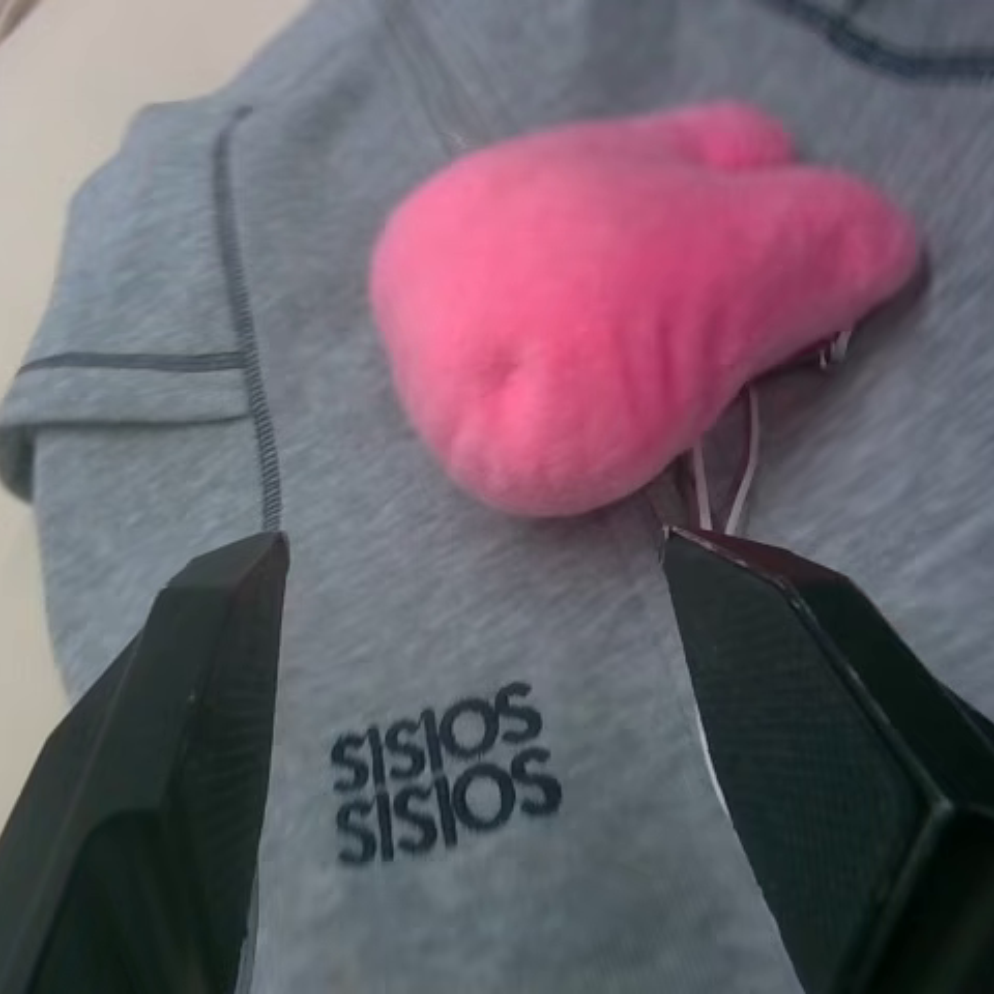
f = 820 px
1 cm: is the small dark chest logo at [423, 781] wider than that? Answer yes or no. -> Yes
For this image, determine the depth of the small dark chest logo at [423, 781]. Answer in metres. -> 0.142
